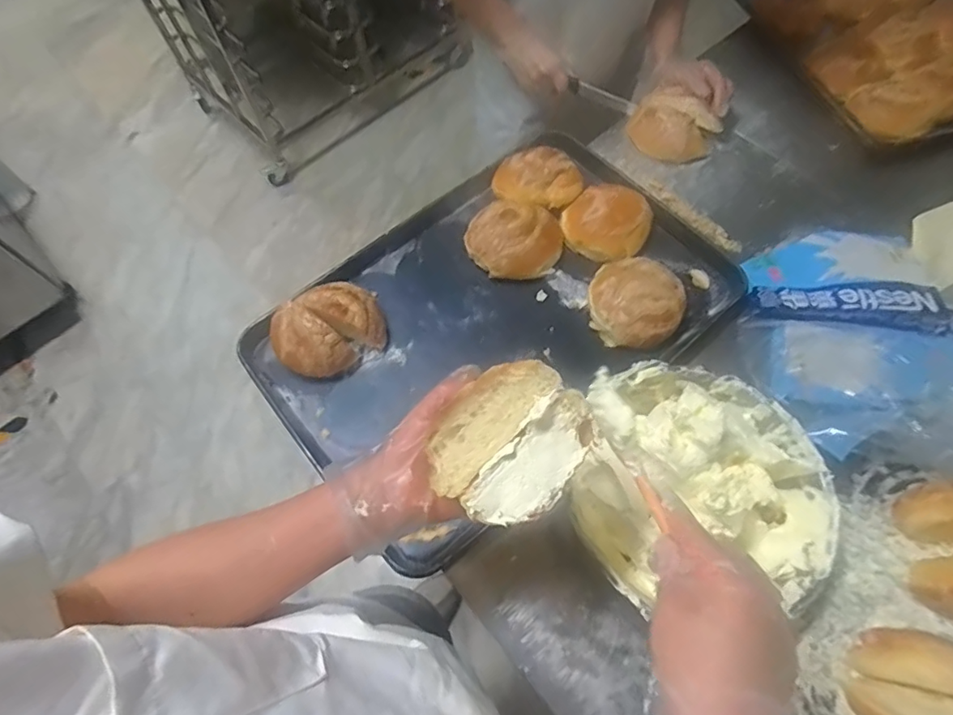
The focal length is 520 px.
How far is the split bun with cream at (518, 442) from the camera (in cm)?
41.0
